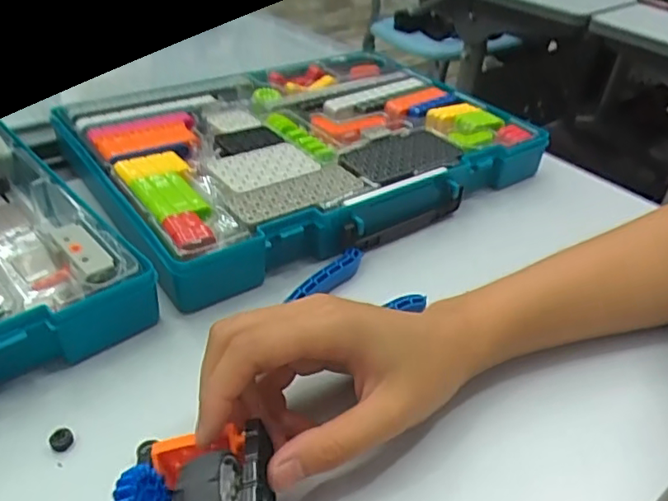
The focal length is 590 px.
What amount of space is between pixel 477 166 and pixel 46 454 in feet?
1.212

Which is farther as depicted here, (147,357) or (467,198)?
(467,198)

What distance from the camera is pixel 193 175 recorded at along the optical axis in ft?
1.401

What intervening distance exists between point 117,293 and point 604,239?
1.001ft

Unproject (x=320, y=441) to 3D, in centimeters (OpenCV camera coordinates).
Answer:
(-0.6, 8.3, 25.5)

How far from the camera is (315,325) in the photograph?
0.261 meters

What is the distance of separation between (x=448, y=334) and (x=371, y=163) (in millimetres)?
195

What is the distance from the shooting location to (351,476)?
0.280 metres

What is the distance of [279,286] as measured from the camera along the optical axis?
39.5cm

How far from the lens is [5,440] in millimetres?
288

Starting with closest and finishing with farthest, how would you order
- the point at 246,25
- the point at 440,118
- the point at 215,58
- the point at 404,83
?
the point at 440,118
the point at 404,83
the point at 246,25
the point at 215,58

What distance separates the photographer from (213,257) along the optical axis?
0.356 metres

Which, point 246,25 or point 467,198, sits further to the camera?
point 246,25

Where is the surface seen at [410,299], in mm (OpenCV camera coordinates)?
(48, 31, 371)

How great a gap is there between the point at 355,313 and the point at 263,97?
1.076 feet

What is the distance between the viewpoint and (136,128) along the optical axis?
468mm

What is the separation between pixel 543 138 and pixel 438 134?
0.096 meters

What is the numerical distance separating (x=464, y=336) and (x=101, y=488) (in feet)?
0.637

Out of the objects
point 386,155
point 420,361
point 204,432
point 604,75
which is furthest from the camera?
point 604,75

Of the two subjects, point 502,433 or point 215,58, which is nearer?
point 502,433

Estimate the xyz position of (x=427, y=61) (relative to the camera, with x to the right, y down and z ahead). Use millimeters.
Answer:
(298, -602, 1868)

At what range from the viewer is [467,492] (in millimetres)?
284

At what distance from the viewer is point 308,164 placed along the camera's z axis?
0.446 metres
